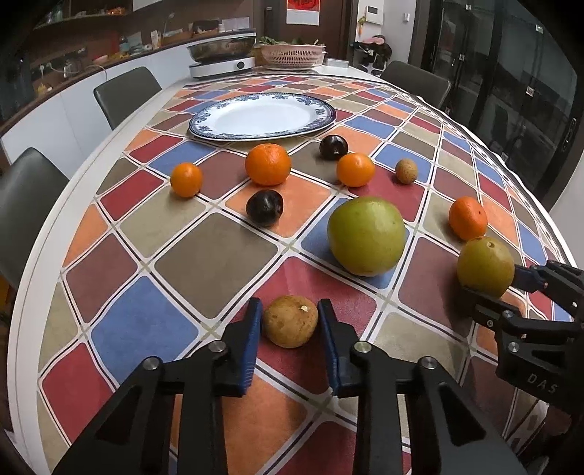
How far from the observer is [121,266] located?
141 millimetres

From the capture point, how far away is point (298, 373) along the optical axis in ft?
0.35

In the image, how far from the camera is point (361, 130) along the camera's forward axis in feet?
0.92

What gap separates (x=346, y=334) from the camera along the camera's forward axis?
0.292 ft

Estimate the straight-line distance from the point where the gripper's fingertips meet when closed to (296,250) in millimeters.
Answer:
41

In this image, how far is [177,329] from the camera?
117 mm

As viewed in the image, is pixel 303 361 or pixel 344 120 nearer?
pixel 303 361

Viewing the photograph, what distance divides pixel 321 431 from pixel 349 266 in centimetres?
9.3

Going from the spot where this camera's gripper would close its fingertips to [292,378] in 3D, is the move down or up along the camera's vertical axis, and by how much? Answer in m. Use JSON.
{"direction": "down", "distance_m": 0.033}

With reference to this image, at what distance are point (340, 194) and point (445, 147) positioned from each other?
26.9 cm

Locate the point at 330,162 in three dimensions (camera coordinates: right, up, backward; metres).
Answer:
(0.043, 0.090, -0.221)

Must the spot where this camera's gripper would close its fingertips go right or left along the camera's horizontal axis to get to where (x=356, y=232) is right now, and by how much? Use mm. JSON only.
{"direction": "right", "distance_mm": 35}

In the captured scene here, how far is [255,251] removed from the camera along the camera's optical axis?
5.99 inches

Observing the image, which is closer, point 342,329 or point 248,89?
point 342,329

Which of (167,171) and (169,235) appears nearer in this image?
(169,235)

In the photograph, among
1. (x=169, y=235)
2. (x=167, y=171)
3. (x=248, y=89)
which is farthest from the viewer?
(x=248, y=89)

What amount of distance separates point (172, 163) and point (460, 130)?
2.009 feet

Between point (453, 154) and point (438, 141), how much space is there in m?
0.04

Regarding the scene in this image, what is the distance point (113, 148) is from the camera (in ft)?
0.91

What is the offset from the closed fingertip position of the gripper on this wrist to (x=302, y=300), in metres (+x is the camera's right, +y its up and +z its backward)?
(0.007, 0.009, 0.021)

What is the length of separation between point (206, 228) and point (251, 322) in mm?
94

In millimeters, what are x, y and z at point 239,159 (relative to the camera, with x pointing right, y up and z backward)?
(-54, 94, -223)

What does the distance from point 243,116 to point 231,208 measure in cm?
21.0

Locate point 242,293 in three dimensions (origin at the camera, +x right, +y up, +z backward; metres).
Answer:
(-0.028, -0.027, -0.133)

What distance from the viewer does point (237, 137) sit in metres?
0.23

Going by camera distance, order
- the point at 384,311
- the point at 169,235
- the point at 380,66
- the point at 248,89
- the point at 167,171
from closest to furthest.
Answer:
the point at 384,311
the point at 169,235
the point at 167,171
the point at 248,89
the point at 380,66

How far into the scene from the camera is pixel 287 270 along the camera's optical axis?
0.472 ft
